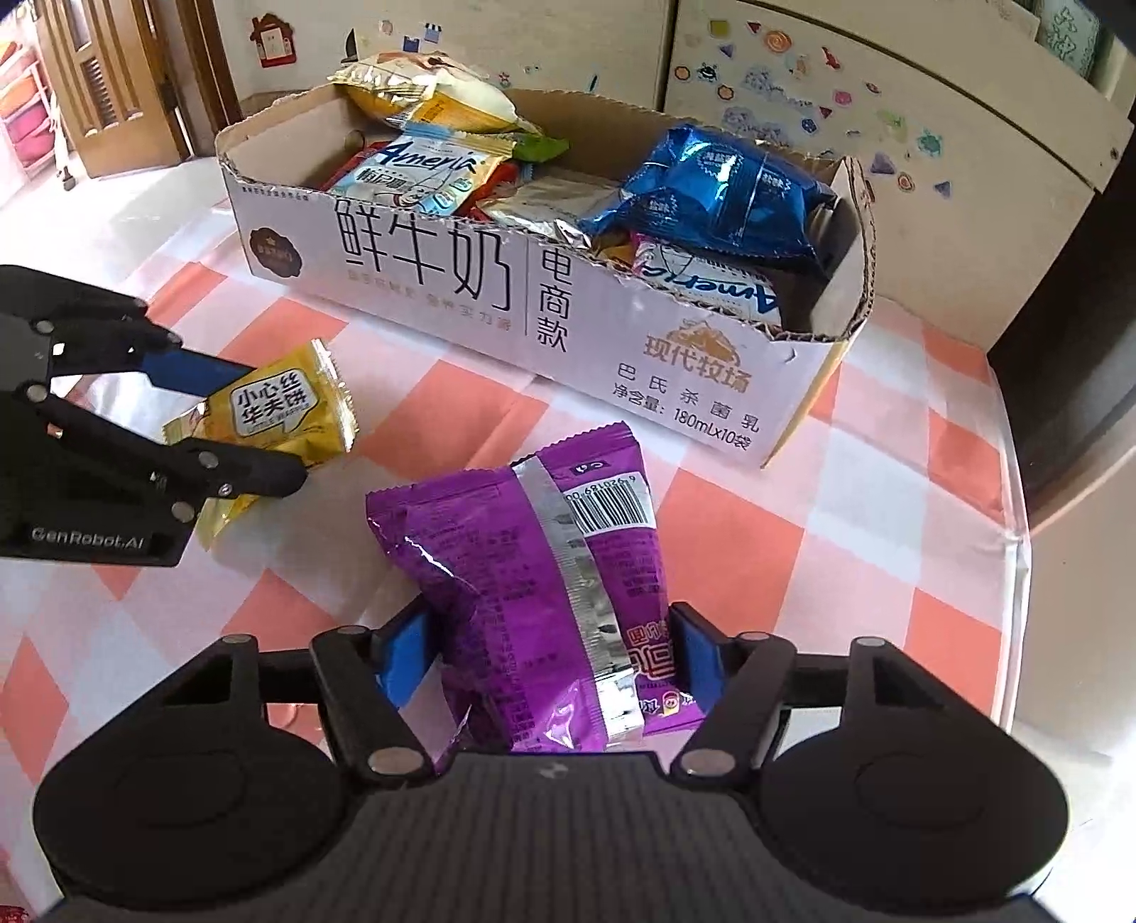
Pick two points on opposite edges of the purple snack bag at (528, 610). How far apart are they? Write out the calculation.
Physical size ≈ 5.6 cm
Opposite edges: (440, 636), (663, 572)
Size in the image = √((663 - 440)² + (636 - 572)²) = 232 px
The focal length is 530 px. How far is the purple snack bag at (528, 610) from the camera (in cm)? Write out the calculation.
Depth = focal length × physical size / size in the image = 530 × 5.6 / 232 = 12.8 cm
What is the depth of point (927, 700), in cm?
6.3
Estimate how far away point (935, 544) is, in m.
0.183
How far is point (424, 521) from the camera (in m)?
0.138
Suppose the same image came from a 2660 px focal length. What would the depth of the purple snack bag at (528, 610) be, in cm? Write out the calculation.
Depth = focal length × physical size / size in the image = 2660 × 5.6 / 232 = 64.2 cm
